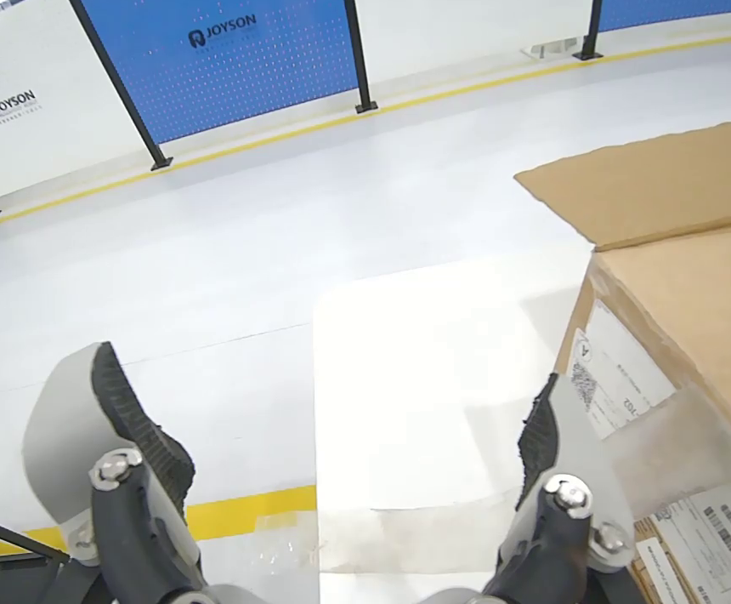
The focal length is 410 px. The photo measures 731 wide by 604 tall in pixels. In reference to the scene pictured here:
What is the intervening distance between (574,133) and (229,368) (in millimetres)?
1893

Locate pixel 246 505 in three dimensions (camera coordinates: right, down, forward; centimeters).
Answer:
(-31.2, 53.5, 99.7)

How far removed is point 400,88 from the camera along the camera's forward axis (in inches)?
105.55

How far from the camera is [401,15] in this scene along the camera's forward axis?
2.45 m

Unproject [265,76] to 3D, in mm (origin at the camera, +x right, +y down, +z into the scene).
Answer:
(-589, -1318, 2505)

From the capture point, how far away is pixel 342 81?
2592 mm

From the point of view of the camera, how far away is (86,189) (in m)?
2.58

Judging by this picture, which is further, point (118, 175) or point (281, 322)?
point (118, 175)

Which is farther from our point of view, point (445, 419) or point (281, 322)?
point (281, 322)

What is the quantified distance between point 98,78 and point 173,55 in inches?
18.45

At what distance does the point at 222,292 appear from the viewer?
161.3cm

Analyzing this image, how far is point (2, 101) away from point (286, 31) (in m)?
1.73

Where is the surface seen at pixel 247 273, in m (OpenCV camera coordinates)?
(-0.482, -0.117, 1.671)

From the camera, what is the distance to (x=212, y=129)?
262.8 cm

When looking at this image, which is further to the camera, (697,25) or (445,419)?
(697,25)

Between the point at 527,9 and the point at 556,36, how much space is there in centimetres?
25.3

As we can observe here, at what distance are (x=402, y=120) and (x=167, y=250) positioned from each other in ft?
4.89

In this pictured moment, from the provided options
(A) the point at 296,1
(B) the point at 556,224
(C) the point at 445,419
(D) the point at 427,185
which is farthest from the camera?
(A) the point at 296,1

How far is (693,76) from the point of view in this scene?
93.11 inches

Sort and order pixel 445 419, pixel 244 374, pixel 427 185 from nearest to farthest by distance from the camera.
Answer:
pixel 445 419
pixel 244 374
pixel 427 185

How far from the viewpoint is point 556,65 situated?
2713 millimetres

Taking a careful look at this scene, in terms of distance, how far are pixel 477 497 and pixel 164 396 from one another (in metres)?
1.25

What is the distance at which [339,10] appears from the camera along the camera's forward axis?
7.801ft
